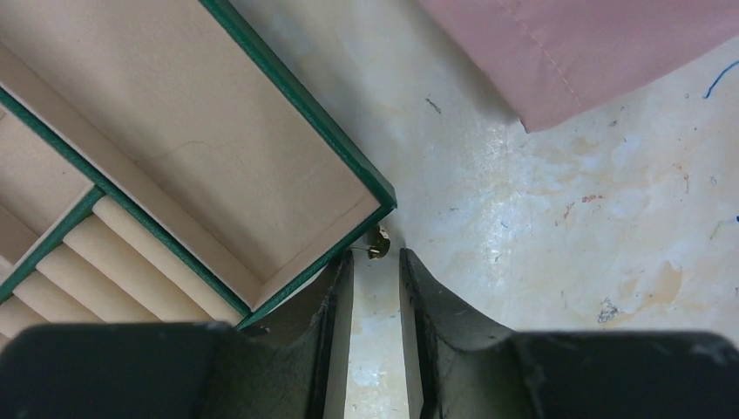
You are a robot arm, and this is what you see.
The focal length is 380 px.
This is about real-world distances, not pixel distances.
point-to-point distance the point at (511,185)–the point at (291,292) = 3.6 inches.
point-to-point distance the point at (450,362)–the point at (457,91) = 4.1 inches.
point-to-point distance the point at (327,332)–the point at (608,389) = 2.5 inches.
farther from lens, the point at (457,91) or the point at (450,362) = The point at (457,91).
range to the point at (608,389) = 1.2 inches.
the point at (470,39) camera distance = 4.3 inches.
